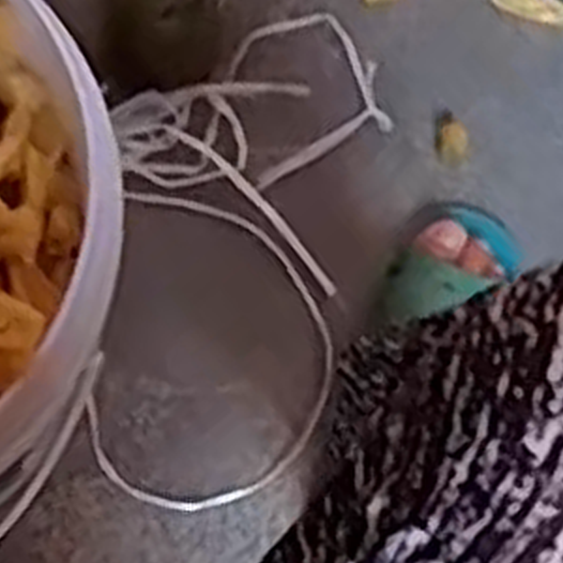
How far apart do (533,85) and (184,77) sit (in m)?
0.205

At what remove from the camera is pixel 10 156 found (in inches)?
20.24

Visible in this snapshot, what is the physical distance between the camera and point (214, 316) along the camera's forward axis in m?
0.747

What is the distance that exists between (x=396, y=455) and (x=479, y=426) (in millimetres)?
26

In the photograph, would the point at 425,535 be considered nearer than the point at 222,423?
Yes

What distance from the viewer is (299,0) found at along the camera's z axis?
0.807 meters

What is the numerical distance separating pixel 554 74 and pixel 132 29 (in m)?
0.253

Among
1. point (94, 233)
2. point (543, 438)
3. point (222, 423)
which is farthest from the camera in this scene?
point (222, 423)

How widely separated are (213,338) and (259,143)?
117 mm

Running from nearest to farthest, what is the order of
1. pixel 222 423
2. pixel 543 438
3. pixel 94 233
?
1. pixel 543 438
2. pixel 94 233
3. pixel 222 423

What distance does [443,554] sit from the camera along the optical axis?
0.290 metres

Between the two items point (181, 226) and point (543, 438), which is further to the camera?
point (181, 226)

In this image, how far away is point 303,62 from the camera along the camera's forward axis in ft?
2.593

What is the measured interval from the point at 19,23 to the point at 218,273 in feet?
0.869

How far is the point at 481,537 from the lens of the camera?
28.6 centimetres

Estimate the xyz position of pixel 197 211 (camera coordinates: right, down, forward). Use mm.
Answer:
(-48, -40, 762)

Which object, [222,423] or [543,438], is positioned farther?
[222,423]

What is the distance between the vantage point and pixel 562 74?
31.74 inches

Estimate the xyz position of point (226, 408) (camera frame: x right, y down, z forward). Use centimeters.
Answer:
(-3.0, 7.0, 72.9)

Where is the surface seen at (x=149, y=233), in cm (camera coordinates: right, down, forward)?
(-7.6, -2.8, 76.2)

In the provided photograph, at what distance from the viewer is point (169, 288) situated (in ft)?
2.475

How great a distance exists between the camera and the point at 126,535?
0.702 m

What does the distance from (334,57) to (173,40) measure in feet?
0.350
